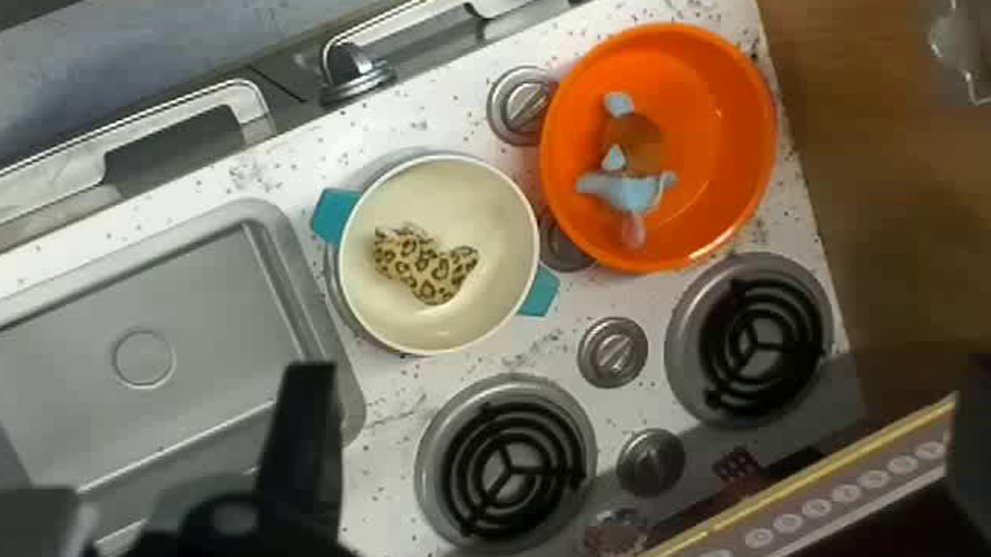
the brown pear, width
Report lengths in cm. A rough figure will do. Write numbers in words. Not in frame
Let's figure out how wide the pot is. Report lengths in cm. A rough figure will do. Write numbers in words. Thirteen centimetres
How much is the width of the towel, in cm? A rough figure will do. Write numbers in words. Not in the image
